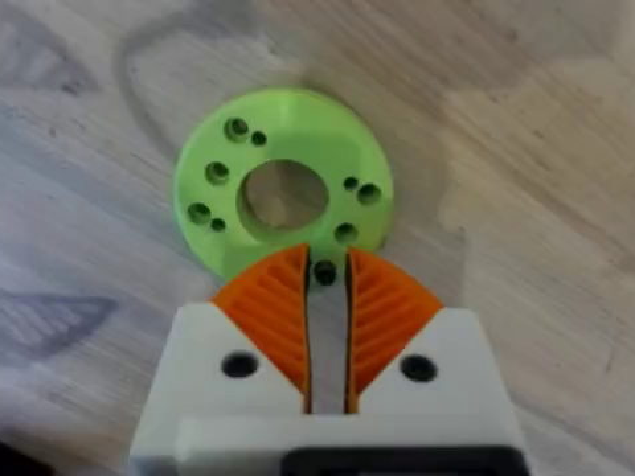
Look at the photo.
<question>Pixel (x=19, y=454) or pixel (x=525, y=29): which one is nearer the camera?</question>
<answer>pixel (x=525, y=29)</answer>
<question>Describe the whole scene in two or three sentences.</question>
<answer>A bright green disc with a large central hole and several smaller holes lies on a wood-grain surface. A white gripper with two orange ribbed fingers reaches in from the bottom of the view, with its fingertips at the lower edge of the disc. The image is somewhat blurry.</answer>
<question>How far is pixel (x=416, y=310) from where the picture was taken in cm?</question>
<answer>roughly 16.4 cm</answer>
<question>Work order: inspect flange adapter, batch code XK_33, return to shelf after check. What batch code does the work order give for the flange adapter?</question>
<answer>The batch code is XK_33.</answer>
<question>How far are the lime-green round disc at (x=283, y=198) and pixel (x=576, y=79) from each other in cm?</question>
<answer>roughly 13.2 cm</answer>
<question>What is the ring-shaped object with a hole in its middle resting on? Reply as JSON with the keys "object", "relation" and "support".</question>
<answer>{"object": "green ring-shaped disc", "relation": "on", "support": "wood-grain surface"}</answer>
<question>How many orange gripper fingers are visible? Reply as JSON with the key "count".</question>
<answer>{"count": 2}</answer>
<question>Does the camera see the lime-green round disc at (x=283, y=198) from a shorter distance than pixel (x=392, y=349)?</question>
<answer>no</answer>
